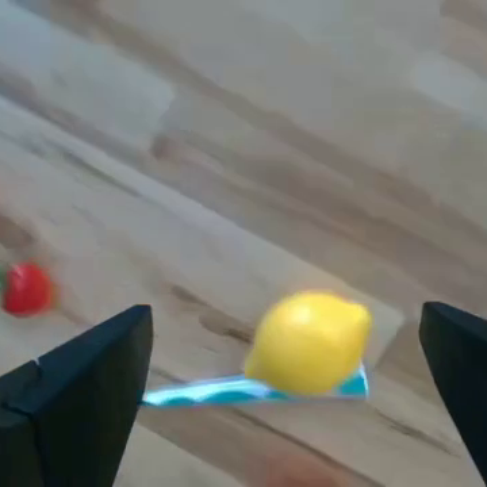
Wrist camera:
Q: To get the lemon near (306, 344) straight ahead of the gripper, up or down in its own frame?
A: down
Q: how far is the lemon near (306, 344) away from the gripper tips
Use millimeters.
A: roughly 77 mm
